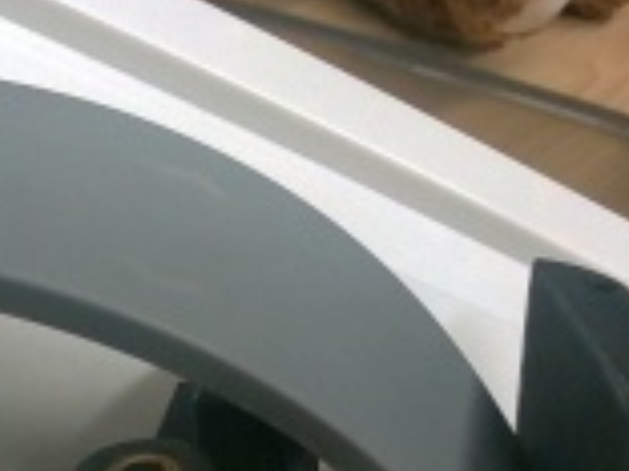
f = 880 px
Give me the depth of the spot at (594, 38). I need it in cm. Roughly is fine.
Around 54cm.
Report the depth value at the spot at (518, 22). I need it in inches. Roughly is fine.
The depth is 16in.
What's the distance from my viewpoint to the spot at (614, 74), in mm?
516mm from the camera.
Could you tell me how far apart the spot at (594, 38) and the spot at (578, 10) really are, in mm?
I get 21mm.
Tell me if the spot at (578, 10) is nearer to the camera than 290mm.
no
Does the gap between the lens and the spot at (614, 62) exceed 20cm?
yes
